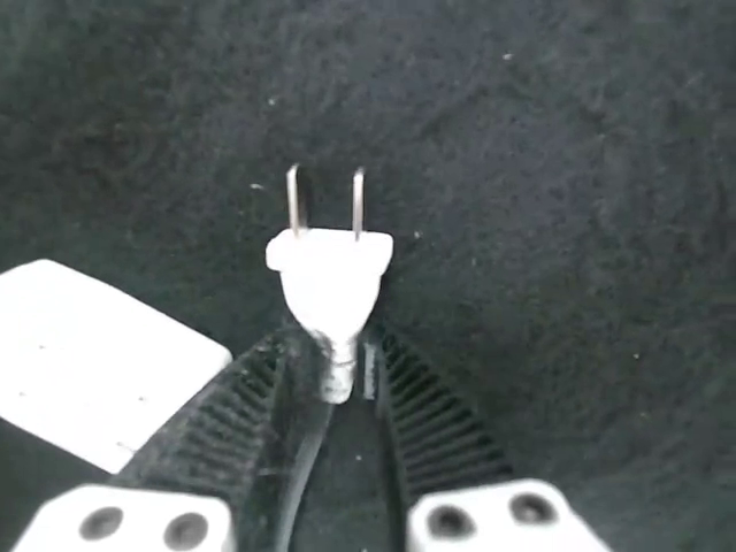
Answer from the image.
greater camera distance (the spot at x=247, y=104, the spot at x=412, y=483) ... spot at x=247, y=104
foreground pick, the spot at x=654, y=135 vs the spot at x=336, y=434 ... spot at x=654, y=135
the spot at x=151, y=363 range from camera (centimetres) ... 11.2
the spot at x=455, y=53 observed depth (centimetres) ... 9.7
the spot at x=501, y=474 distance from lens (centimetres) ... 8.3
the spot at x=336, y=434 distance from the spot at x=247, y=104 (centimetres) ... 7.7
